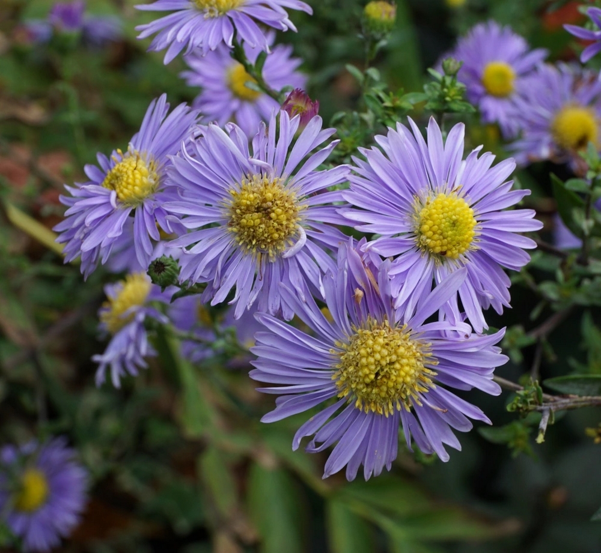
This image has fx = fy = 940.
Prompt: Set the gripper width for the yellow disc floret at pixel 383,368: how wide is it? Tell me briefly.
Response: Just about 15 millimetres.

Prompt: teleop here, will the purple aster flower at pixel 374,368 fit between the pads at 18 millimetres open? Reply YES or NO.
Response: NO

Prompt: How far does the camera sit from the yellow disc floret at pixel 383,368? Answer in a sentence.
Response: It's roughly 139 millimetres from the lens.

